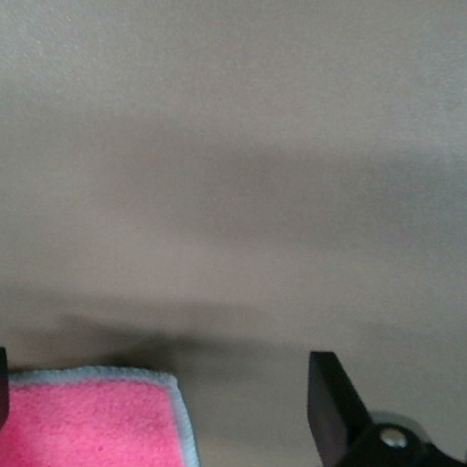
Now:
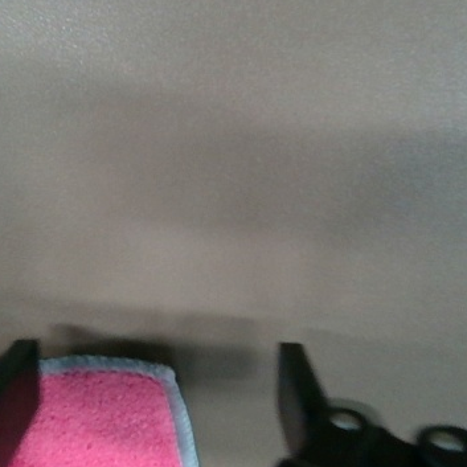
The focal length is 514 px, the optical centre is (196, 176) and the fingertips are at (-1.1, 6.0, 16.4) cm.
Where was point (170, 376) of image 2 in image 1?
[173, 382]
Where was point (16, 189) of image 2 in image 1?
[29, 210]
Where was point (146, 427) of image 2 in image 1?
[151, 430]
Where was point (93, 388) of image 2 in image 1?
[104, 395]
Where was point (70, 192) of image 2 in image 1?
[81, 213]
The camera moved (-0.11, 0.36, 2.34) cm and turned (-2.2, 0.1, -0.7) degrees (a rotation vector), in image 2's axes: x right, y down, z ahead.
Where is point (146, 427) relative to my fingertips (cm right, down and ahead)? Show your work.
In image 1: (151, 430)
Lens distortion: small
Without the rotation = (151, 430) rotated by (2.2, -0.1, 0.7) degrees = (148, 405)
Parallax in y = 405 - 427 = -22 px
Pixels from centre = 405 - 176 = 229 px
Depth = (focal length * move down - pixels from centre * move ahead) / parallax = (514 * 0.36 - 229 * 2.34) / (-22) = (185.04 - 535.86) / (-22) = -350.82 / (-22) = 15.9 cm
Right of the camera = (x - centre x) * depth / focal length = (146 - 196) * 15.9 / 514 = -1.5 cm
Down from the camera = (y - centre y) * depth / focal length = (427 - 176) * 15.9 / 514 = 7.8 cm
Offset = (right, down, depth) - fingertips = (-1.5, 7.8, 15.9) - (-1.1, 6.0, 16.4) = (-0.4, 1.8, -0.5) cm
Is that point where the fingertips would close? no
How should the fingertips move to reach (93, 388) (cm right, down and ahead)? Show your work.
In image 1: (104, 395)
Lens distortion: small
Without the rotation = (104, 395) rotated by (2.2, -0.1, 0.7) degrees = (102, 371)
Parallax in y = 371 - 388 = -17 px
Pixels from centre = 371 - 176 = 195 px
Depth = (focal length * move down - pixels from centre * move ahead) / parallax = (514 * 0.36 - 195 * 2.34) / (-17) = (185.04 - 456.3) / (-17) = -271.26 / (-17) = 16.0 cm
Right of the camera = (x - centre x) * depth / focal length = (93 - 196) * 16.0 / 514 = -3.2 cm
Down from the camera = (y - centre y) * depth / focal length = (388 - 176) * 16.0 / 514 = 6.6 cm
Offset = (right, down, depth) - fingertips = (-3.2, 6.6, 16.0) - (-1.1, 6.0, 16.4) = (-2.1, 0.6, -0.4) cm
Is that point where the fingertips would close? maybe
